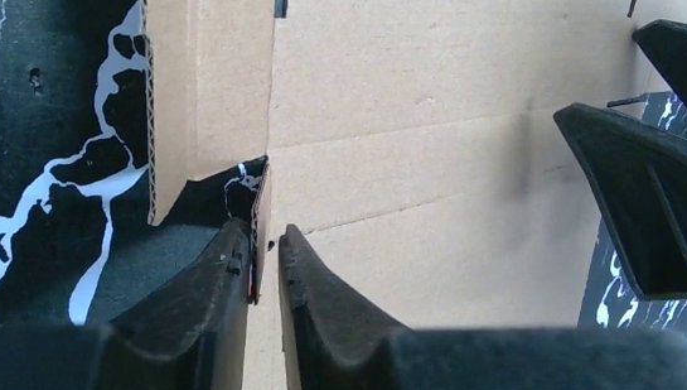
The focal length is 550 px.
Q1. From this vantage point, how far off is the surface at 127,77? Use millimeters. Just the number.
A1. 128

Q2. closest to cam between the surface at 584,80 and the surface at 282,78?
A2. surface at 282,78

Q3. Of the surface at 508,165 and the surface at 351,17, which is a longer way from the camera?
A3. surface at 508,165

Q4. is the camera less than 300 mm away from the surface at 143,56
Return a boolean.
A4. True

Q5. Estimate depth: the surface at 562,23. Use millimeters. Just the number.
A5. 236

